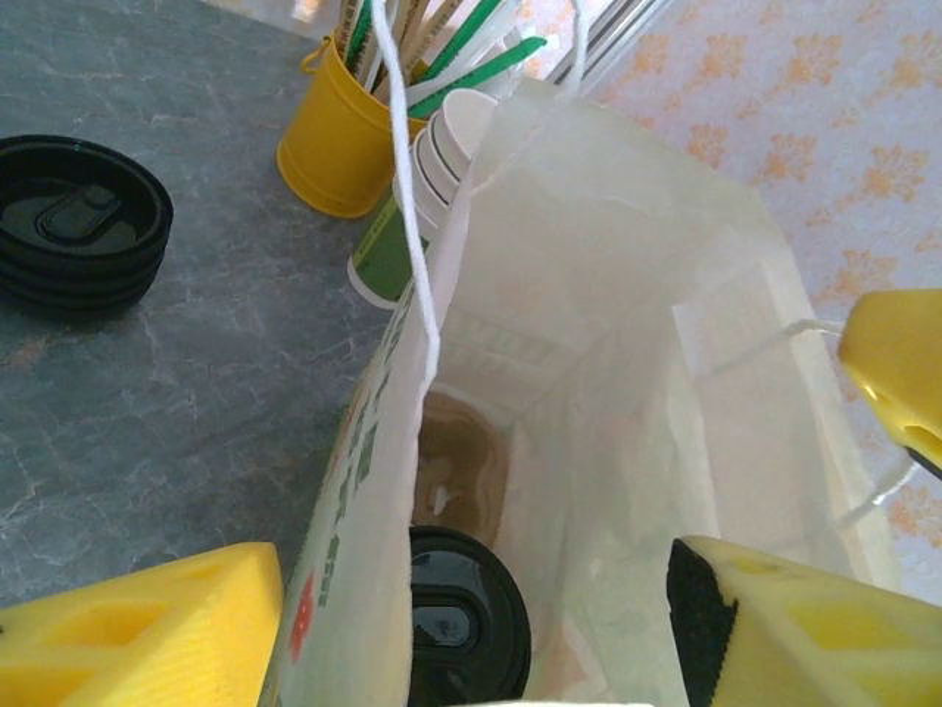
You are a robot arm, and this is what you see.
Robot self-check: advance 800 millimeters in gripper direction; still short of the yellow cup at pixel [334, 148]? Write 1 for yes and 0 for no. 0
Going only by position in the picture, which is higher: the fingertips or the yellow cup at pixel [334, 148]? The yellow cup at pixel [334, 148] is higher in the picture.
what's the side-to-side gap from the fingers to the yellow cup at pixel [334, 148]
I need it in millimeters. Maybe 103 millimeters to the left.
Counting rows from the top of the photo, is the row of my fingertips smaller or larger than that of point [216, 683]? The row number is smaller for the fingertips.
